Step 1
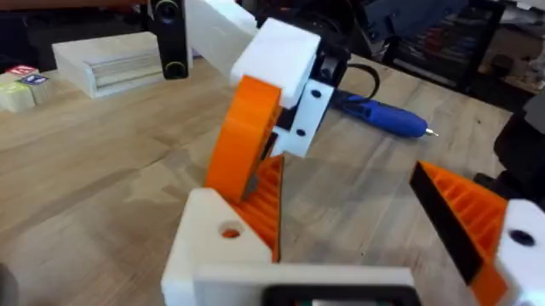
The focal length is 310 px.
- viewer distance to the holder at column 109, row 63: 52 cm
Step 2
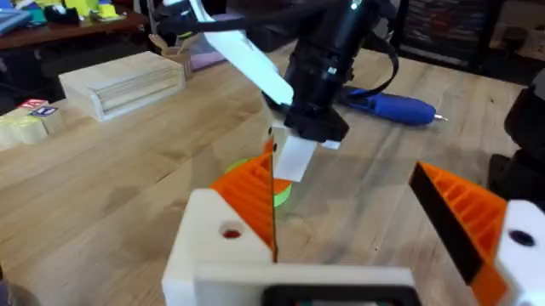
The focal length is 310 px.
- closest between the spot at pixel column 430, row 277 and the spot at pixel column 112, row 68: the spot at pixel column 430, row 277
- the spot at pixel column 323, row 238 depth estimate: 35 cm
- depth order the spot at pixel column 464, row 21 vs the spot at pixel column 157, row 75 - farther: the spot at pixel column 464, row 21
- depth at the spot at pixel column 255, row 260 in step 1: 11 cm
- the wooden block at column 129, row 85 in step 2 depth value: 56 cm
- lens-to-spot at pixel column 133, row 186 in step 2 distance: 40 cm
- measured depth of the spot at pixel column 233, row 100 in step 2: 61 cm
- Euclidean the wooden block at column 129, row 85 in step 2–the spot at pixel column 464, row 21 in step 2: 163 cm
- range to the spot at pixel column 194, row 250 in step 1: 11 cm
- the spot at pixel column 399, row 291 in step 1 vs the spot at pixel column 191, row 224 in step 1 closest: the spot at pixel column 399, row 291 in step 1
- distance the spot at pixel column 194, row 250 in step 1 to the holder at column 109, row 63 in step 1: 51 cm
